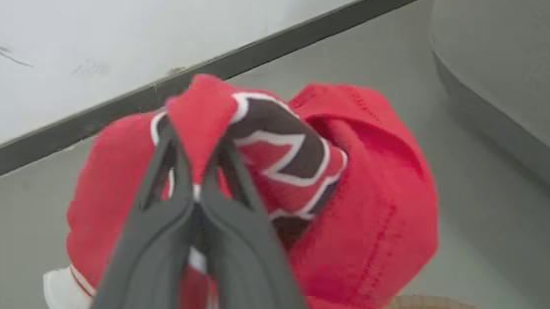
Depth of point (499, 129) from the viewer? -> Somewhere near 54.7 centimetres.
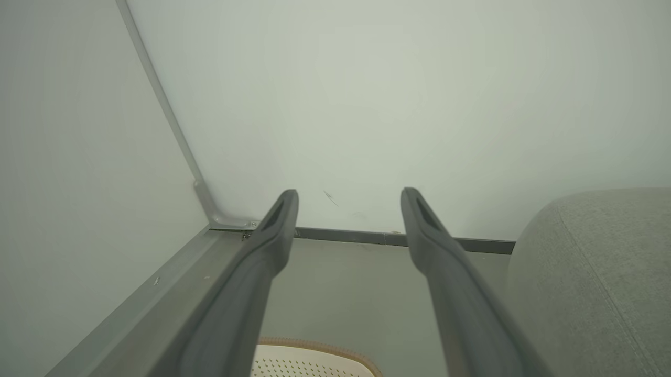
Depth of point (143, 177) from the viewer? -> Somewhere near 76.4 centimetres.
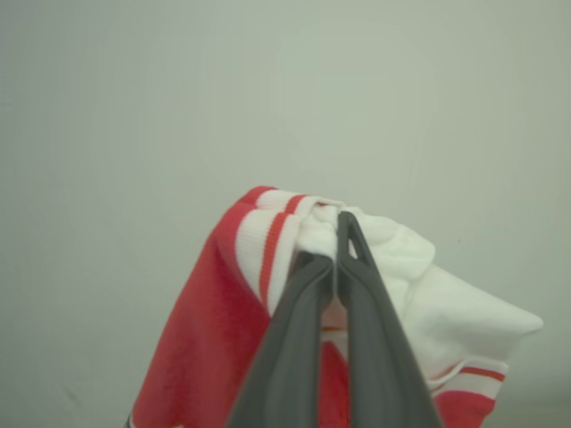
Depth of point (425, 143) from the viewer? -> Somewhere near 43.6 centimetres.
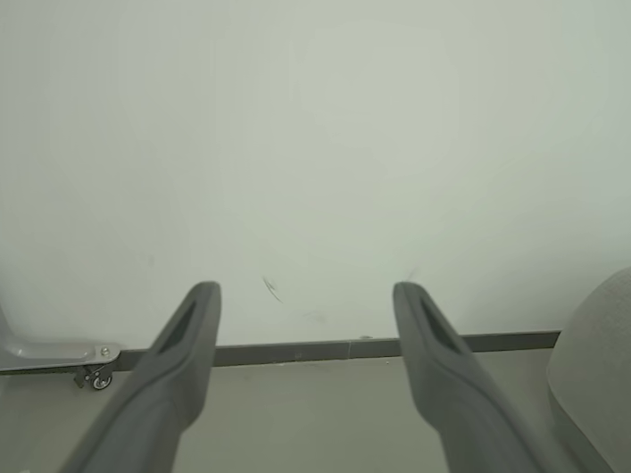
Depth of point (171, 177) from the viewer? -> Somewhere near 70.4 centimetres.
